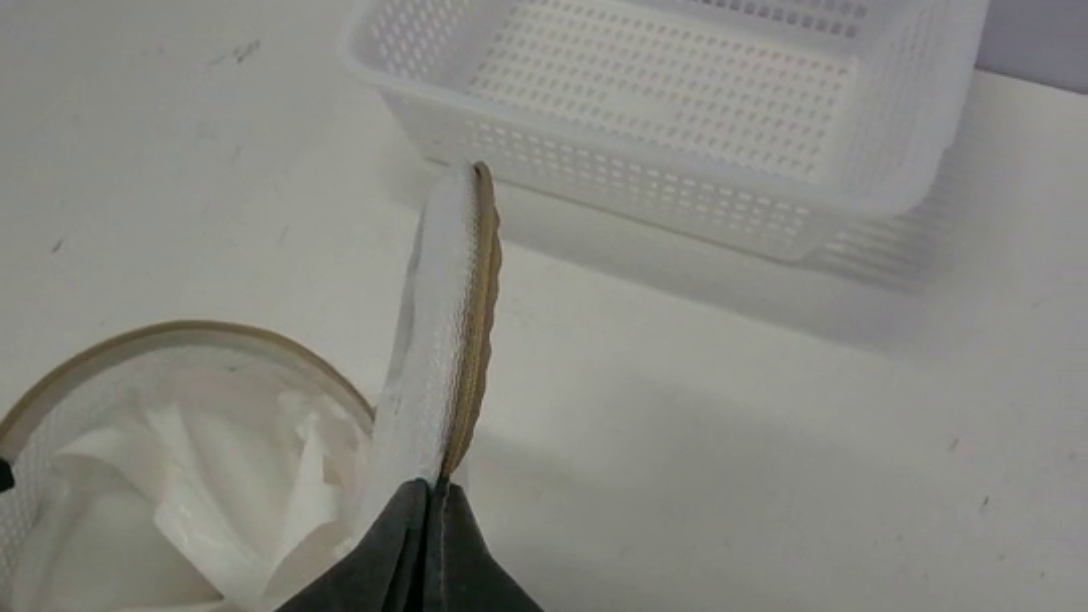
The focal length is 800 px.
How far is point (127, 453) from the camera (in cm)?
33.5
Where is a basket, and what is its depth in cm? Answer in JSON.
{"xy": [750, 87], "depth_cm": 55.9}
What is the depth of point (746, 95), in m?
0.557
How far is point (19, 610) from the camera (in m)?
0.318
